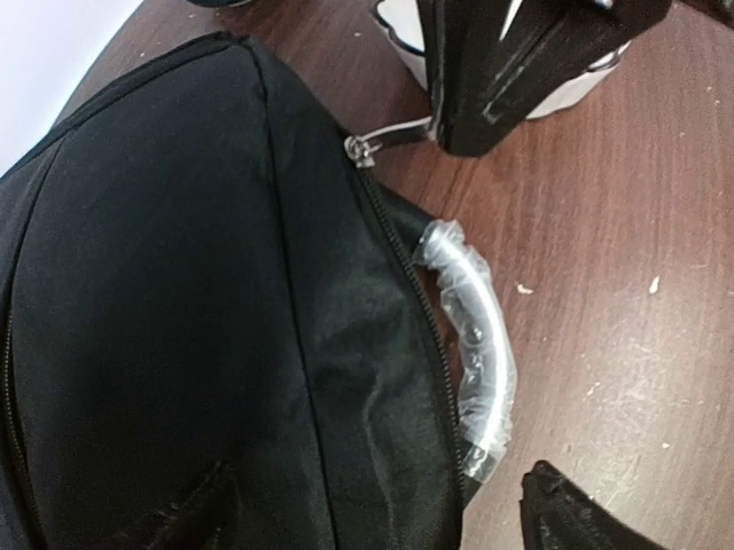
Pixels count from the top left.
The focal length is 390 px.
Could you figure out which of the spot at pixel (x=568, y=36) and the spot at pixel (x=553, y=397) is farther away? spot at pixel (x=553, y=397)
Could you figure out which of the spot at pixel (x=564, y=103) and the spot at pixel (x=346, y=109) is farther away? spot at pixel (x=346, y=109)
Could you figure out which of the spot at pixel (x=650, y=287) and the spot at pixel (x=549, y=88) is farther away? spot at pixel (x=650, y=287)
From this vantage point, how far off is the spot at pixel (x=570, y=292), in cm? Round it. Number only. 16
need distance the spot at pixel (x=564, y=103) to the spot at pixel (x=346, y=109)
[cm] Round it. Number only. 12
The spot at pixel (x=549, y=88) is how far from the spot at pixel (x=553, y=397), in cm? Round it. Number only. 12
